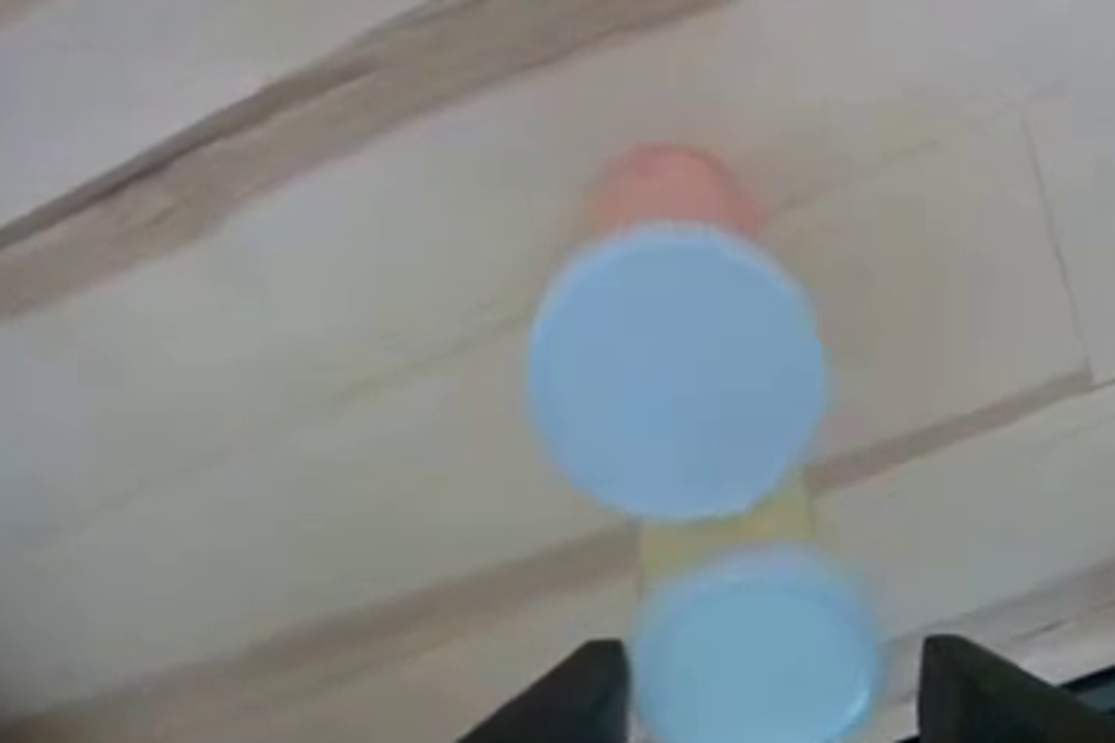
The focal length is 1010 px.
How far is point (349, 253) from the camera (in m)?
0.140
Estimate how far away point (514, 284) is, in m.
0.143
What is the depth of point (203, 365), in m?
0.147
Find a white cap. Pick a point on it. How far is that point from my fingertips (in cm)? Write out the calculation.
Where the fingertips would meet: pixel (774, 686), depth: about 11.0 cm
White cap: pixel (675, 362), depth: about 8.1 cm
Ahead = object depth - fingertip depth = 8.1 - 11.0 = -2.9 cm
Right of the fingertips: about -1.1 cm
Down from the fingertips: about -3.1 cm
Straight-line distance = sqrt(ahead^2 + right^2 + down^2) = sqrt((-2.9)^2 + (-1.1)^2 + (-3.1)^2) = 4.4 cm
